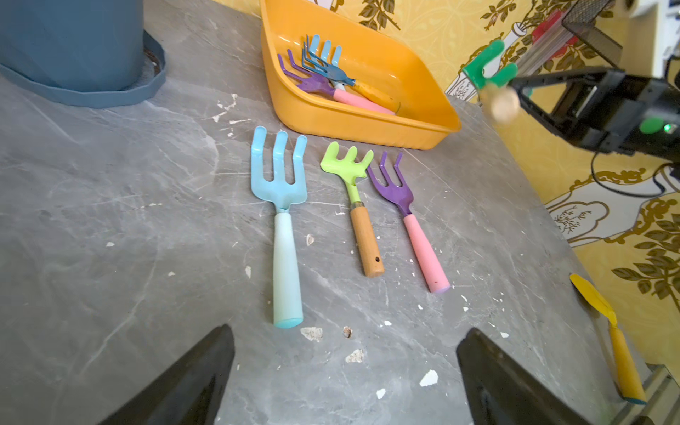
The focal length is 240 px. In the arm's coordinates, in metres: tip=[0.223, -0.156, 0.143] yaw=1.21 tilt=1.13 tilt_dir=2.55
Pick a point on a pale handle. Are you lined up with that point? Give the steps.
Pale handle: pixel (287, 276)
Spot straight below the gripper: (268, 362)
Offset right in the picture: about 0.001 m
Offset up in the picture: about 0.061 m
Picture right, in the arm's axes = (cos(yaw), sin(yaw)) = (cos(1.21), sin(1.21)) = (0.353, 0.936)
Picture up, in the arm's axes = (-sin(yaw), cos(yaw)) = (-0.936, 0.353)
Move = offset right * picture right + offset up * picture up = 0.001 * (0.353, 0.936) + 0.061 * (-0.936, 0.353) = (-0.057, 0.022) m
Goal = tip + move = (0.223, -0.156) + (-0.057, 0.022) = (0.166, -0.134) m
Length of the move = sqrt((-0.057)^2 + 0.022^2) = 0.061 m
Lined up (within 0.02 m)? 0.061 >= 0.02, so no
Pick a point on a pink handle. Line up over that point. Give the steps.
Pink handle: pixel (435, 278)
Spot straight below the gripper: (268, 362)
Offset right in the picture: about 0.188 m
Offset up in the picture: about 0.088 m
Picture right, in the arm's axes = (cos(yaw), sin(yaw)) = (cos(1.21), sin(1.21)) = (0.353, 0.936)
Picture up, in the arm's axes = (-sin(yaw), cos(yaw)) = (-0.936, 0.353)
Move = offset right * picture right + offset up * picture up = 0.188 * (0.353, 0.936) + 0.088 * (-0.936, 0.353) = (-0.016, 0.207) m
Goal = tip + move = (0.223, -0.156) + (-0.016, 0.207) = (0.207, 0.051) m
Length of the move = sqrt((-0.016)^2 + 0.207^2) = 0.208 m
Lined up already (within 0.02 m)? 0.208 >= 0.02, so no
